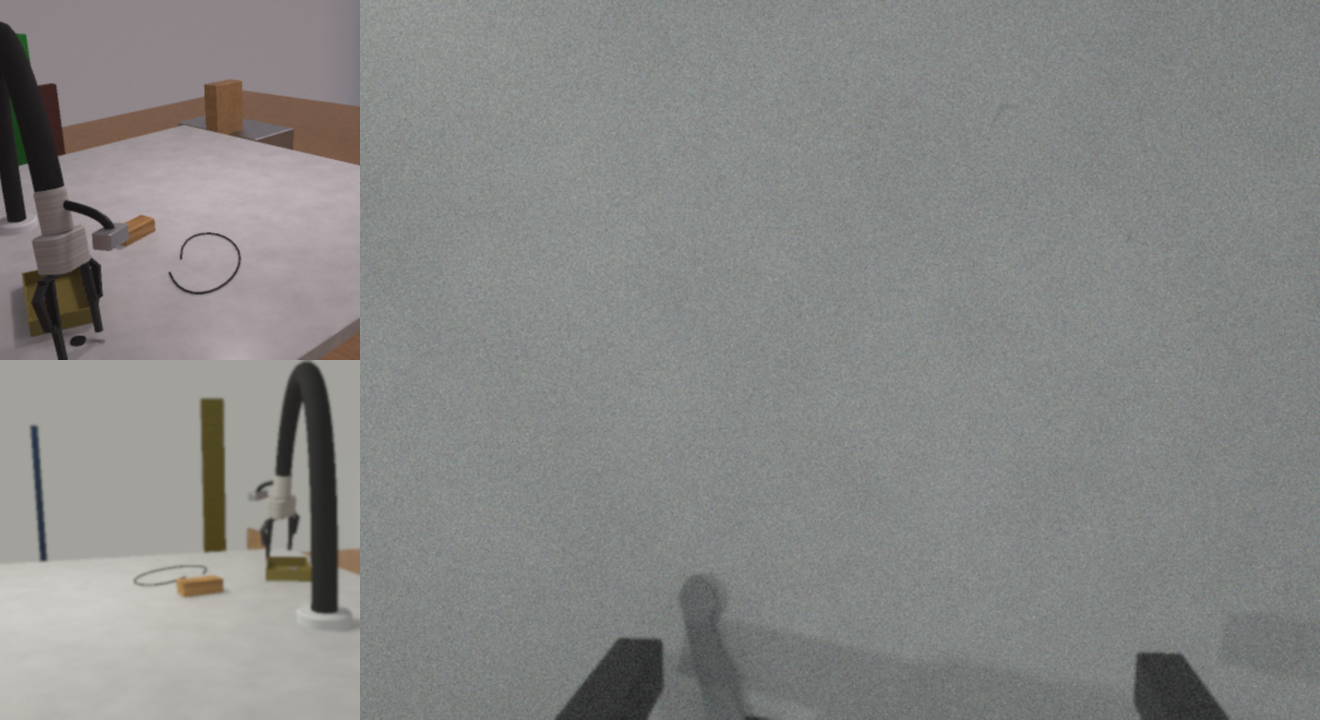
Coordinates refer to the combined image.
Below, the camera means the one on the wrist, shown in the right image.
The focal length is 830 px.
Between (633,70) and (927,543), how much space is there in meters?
0.117

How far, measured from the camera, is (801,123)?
178mm

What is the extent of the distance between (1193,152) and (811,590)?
13.0 centimetres

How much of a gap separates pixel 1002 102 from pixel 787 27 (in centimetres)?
4.9

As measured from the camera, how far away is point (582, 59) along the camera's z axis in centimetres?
17.5

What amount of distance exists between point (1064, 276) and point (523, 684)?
5.56 inches

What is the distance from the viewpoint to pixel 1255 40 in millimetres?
188

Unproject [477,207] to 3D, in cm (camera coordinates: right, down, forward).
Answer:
(-7.3, -3.1, 17.2)

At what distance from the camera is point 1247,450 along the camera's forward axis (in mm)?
184

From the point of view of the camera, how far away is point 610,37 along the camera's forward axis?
175 mm

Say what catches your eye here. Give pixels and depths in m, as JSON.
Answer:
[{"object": "key", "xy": [709, 652], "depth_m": 0.171}]

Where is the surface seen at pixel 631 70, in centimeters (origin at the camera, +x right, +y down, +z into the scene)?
(-4.3, -6.0, 17.6)

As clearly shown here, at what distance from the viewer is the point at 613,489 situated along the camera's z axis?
17.2 centimetres

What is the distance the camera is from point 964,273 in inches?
7.09

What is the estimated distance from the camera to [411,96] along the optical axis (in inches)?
6.76
